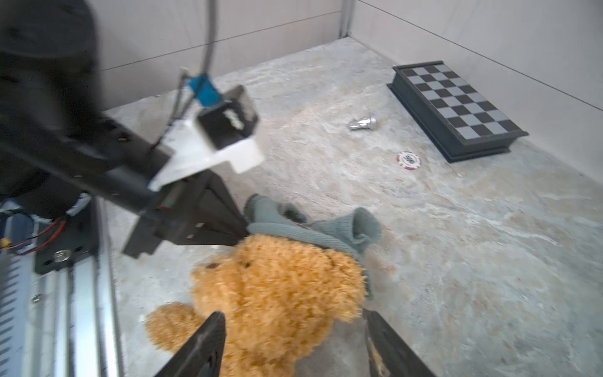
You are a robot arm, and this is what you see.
With the gripper at the image centre, which of its sides is less likely to bump the poker chip at (409,160), right or left?
1) right
2) left
-> 2) left
Which edge of the image, left or right, is the gripper closer to than the poker chip at (409,160) is?
1) right
2) left
-> 2) left
